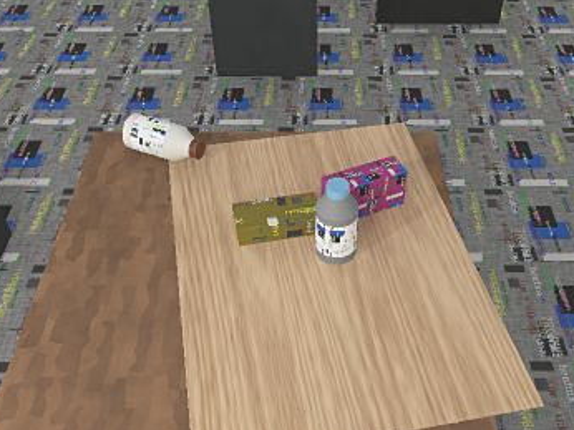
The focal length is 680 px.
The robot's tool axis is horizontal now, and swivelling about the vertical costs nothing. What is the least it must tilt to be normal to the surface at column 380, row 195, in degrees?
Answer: 0
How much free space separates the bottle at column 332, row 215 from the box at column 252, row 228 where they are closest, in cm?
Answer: 1.0
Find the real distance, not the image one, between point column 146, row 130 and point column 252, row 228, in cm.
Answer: 27.0
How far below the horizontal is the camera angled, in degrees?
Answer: 42
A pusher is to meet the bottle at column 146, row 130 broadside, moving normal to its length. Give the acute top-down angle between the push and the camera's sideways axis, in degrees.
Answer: 62
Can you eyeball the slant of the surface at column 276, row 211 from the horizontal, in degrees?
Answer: 0
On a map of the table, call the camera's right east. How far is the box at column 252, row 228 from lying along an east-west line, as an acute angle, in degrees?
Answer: 11
